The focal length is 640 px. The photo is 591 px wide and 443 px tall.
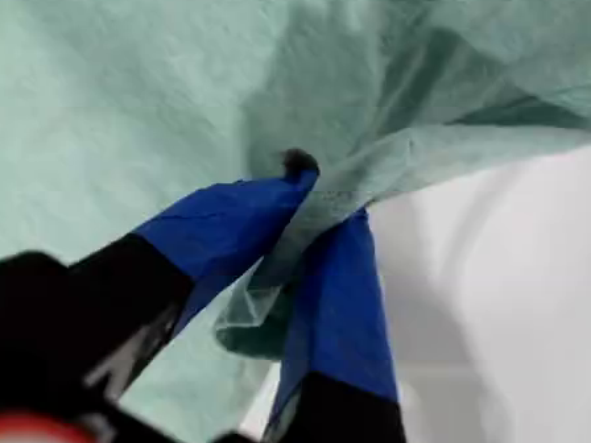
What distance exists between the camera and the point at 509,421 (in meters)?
0.234

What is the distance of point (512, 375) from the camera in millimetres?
227

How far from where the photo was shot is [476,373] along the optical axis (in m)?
0.232

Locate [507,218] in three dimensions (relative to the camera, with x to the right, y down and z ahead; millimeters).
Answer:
(69, -1, 207)

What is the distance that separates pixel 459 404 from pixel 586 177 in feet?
0.320

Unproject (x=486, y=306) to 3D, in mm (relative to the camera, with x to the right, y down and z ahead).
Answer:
(66, 29, 221)

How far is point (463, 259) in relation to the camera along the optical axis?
0.715 ft

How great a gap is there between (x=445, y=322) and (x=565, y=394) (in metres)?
0.047

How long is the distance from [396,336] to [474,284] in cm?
3.7

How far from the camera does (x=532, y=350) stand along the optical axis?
0.724 ft

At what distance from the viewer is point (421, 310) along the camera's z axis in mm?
231

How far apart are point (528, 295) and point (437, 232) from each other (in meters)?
0.037

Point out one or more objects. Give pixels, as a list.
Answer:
- sleeve [480,115]

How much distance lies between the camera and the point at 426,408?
0.804ft

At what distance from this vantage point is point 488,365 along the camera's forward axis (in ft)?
0.751
